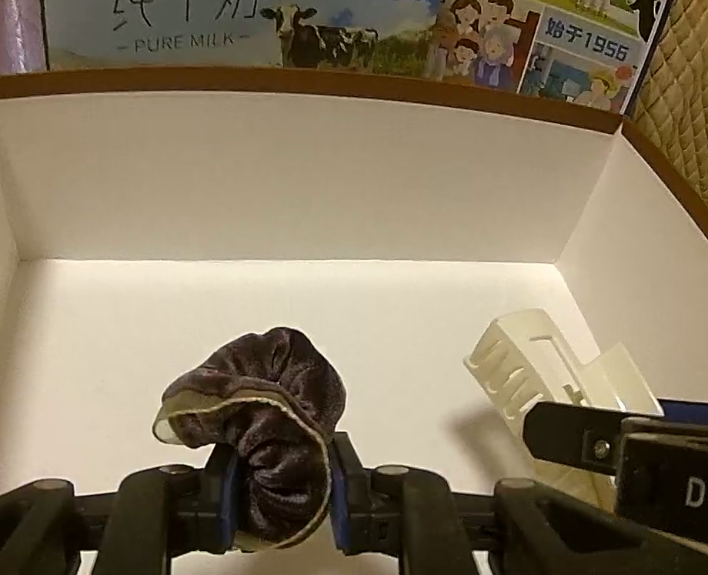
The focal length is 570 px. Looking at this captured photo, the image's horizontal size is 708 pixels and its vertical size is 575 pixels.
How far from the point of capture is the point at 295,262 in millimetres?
324

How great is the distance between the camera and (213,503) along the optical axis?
0.10 meters

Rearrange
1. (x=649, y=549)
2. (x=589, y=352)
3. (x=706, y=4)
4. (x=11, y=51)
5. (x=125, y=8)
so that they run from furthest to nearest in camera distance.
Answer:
(x=11, y=51)
(x=706, y=4)
(x=589, y=352)
(x=125, y=8)
(x=649, y=549)

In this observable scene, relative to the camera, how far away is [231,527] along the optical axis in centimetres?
9.8

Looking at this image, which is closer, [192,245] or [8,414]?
[8,414]

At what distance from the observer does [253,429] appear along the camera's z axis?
0.401 ft

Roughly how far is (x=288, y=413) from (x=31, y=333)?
19.7 centimetres

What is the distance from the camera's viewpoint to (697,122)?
65.7cm

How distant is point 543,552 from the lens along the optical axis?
7.1 cm

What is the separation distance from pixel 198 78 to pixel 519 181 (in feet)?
0.59

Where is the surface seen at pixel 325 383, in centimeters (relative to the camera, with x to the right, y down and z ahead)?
(-0.7, 2.4, 14.0)

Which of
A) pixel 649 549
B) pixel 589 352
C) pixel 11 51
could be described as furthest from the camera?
pixel 11 51

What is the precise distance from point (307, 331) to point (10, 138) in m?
0.18

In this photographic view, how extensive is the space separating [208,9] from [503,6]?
246 millimetres

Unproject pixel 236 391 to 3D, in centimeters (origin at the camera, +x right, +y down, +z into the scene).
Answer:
(-2.6, 2.3, 12.6)

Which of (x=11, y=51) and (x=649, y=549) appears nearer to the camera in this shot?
(x=649, y=549)

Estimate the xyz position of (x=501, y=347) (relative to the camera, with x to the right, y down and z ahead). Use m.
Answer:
(0.052, 0.021, 0.196)

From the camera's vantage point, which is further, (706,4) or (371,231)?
(706,4)

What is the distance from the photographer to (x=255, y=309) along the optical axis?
29.6cm

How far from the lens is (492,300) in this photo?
0.34 meters

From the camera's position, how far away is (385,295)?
0.32m

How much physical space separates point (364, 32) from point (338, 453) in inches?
12.91

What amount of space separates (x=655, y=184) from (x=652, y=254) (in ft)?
0.12
